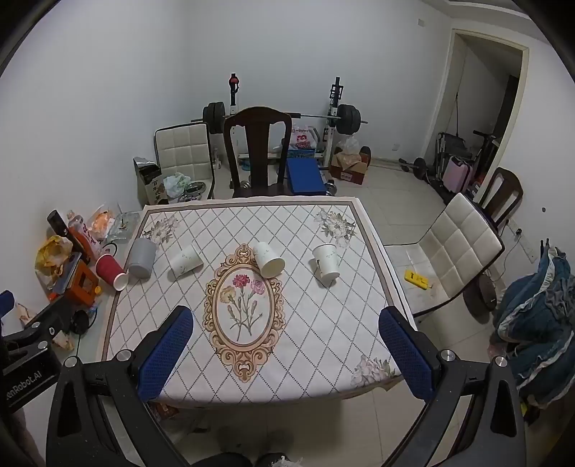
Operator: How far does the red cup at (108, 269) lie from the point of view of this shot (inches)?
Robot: About 20.5 inches.
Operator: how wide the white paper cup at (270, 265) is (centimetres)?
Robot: About 6.0 centimetres.
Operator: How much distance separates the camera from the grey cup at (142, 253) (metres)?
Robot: About 0.573 metres.
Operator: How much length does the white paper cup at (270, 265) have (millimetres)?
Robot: About 104 millimetres.
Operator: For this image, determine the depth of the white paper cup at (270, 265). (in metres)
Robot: About 0.595 metres.
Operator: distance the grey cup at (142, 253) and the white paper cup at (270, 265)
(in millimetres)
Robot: About 394 millimetres.
